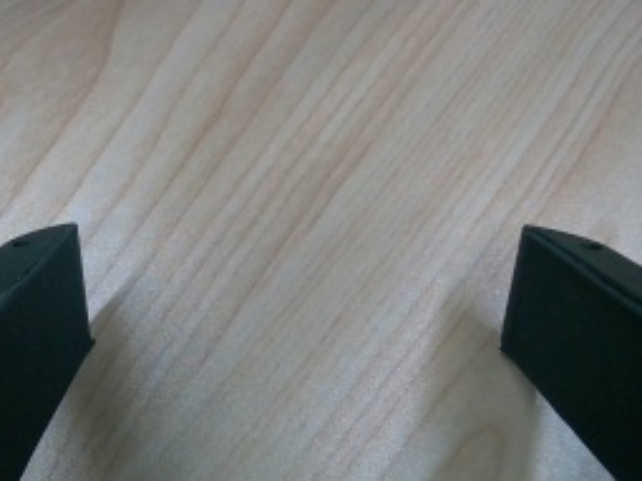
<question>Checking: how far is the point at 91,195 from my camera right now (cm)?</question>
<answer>11.1</answer>
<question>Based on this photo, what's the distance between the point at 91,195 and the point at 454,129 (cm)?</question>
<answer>8.2</answer>
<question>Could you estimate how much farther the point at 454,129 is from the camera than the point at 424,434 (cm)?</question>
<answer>3.2</answer>
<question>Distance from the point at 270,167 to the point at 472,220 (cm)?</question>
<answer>4.4</answer>
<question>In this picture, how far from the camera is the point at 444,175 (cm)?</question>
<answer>12.3</answer>
